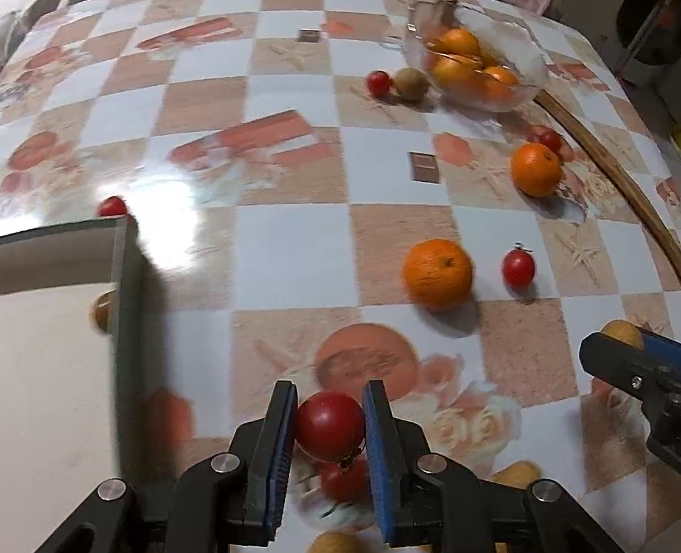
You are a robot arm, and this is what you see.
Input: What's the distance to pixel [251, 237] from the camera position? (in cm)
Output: 20.2 cm.
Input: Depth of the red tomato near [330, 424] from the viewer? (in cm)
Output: 10.6 cm.
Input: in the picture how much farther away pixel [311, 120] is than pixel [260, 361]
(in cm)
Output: 6.7 cm.
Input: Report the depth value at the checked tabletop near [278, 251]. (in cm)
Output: 20.1 cm.
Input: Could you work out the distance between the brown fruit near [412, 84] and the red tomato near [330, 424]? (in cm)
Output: 24.0 cm.
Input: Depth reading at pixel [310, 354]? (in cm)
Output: 18.1 cm.
